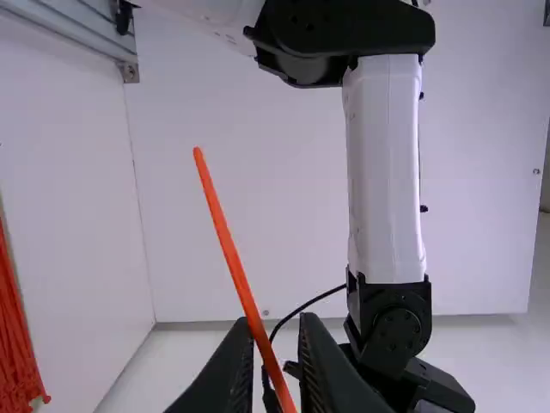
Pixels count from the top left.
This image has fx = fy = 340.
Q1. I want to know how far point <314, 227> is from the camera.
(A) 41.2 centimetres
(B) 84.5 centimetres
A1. B

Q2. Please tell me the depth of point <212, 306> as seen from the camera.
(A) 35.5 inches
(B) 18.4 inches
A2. A

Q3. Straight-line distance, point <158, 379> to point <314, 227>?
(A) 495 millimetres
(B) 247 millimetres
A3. A

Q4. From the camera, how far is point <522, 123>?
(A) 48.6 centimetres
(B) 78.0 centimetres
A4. B

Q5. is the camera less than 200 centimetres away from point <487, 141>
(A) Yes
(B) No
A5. A

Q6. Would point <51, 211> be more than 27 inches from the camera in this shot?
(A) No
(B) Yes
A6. A

